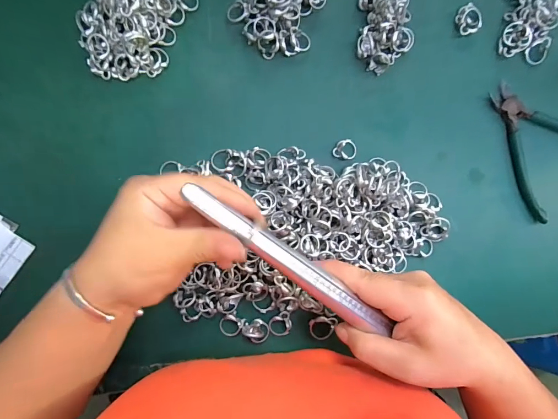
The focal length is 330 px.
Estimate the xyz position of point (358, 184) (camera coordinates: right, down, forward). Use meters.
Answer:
(0.075, -0.023, 0.308)

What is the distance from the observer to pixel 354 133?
0.339 metres

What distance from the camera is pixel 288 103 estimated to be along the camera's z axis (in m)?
0.336

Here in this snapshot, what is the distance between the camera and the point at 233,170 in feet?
1.045

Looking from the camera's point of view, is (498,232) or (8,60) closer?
(8,60)

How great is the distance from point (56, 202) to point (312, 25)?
301mm

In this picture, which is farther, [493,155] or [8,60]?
[493,155]

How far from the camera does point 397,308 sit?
21.0 centimetres

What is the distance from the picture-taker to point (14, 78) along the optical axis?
300 mm

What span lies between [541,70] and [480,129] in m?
0.106

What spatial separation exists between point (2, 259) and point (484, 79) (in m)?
0.513

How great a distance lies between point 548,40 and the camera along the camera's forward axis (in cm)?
36.2

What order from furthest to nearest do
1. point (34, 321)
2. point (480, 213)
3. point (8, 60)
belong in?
1. point (480, 213)
2. point (8, 60)
3. point (34, 321)

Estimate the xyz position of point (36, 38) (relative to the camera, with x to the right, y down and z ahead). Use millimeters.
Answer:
(-221, -155, 304)

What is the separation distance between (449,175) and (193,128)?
0.268 metres

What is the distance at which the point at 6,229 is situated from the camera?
0.291 m

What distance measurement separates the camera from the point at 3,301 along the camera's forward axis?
289mm

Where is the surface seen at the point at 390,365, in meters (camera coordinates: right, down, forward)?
(0.074, 0.103, 0.214)

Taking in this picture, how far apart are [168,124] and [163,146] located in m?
0.021

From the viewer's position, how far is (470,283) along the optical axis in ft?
1.141

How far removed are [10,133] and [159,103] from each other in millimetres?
133

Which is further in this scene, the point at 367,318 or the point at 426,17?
the point at 426,17

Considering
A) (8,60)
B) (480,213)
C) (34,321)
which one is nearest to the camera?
(34,321)
